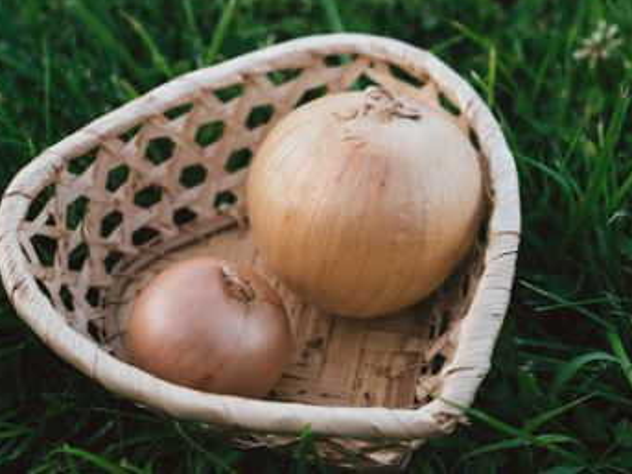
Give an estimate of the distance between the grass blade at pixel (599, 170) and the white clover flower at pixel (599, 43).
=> about 4.9 inches
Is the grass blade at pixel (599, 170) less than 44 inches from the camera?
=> yep
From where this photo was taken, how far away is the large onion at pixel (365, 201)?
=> about 20.2 inches
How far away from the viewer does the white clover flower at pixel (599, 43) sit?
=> about 26.2 inches
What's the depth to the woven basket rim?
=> about 18.1 inches
